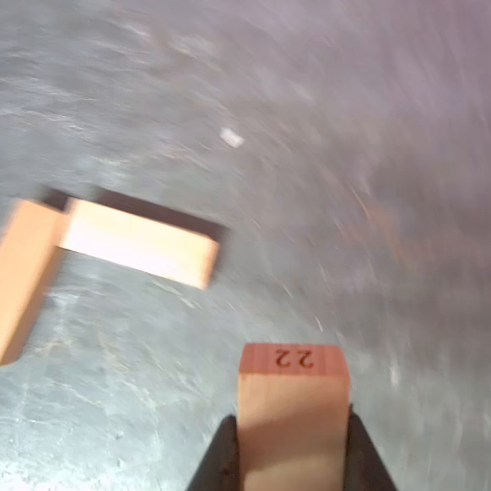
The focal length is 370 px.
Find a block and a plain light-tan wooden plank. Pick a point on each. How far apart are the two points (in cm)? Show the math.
Block: at (23, 263), depth ≈ 18.6 cm
Plain light-tan wooden plank: at (138, 242), depth ≈ 19.2 cm
Gap across the image ≈ 5.6 cm
Depth gap = 19.2 - 18.6 = 0.6 cm
Total distance = sqrt(gap across the image^2 + depth gap^2) = sqrt(5.6^2 + 0.6^2) = 5.6 cm
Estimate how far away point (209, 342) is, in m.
0.201
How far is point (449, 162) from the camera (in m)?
0.227
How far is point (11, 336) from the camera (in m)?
0.181
